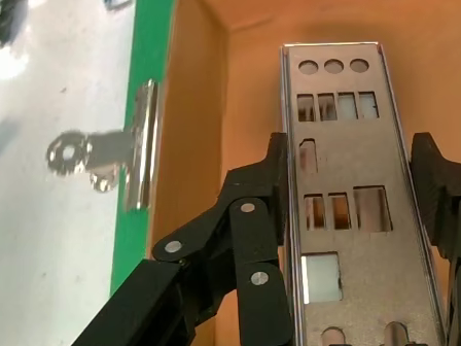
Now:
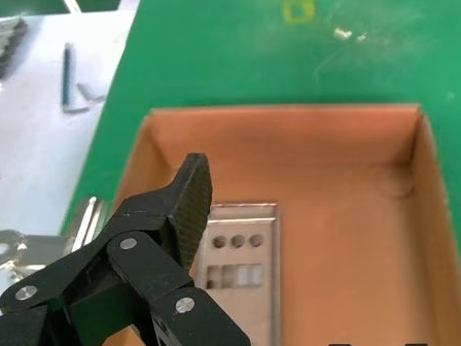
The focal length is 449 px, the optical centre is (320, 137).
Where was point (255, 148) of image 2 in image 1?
out of view
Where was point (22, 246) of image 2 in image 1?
[89, 147]
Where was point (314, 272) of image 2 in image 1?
[430, 121]
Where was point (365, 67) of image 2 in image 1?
out of view
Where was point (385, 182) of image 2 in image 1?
out of view
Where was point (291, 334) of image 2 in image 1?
hidden
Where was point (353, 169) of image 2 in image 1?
out of view
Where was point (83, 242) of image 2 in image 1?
[151, 131]
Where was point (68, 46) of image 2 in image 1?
out of view
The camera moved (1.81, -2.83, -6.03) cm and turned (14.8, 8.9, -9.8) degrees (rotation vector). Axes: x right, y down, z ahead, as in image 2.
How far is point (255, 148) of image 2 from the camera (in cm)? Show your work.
In image 1: out of view, so can't triangulate
Estimated depth: about 30.3 cm
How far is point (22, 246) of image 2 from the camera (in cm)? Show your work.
In image 1: (89, 147)
Lens distortion: small
Without the rotation = (89, 147) rotated by (-14.8, -8.9, 9.8) degrees = (-25, 221)
Disparity in x = -25 - 22 = -47 px
Pixels from centre = -25 - 320 = -345 px
Depth = (focal length * move right - pixels from centre * move ahead) / disparity = (449 * 1.81 - (-345) * (-6.03)) / (-47) = (812.69 - 2080.35) / (-47) = -1267.66 / (-47) = 27.0 cm
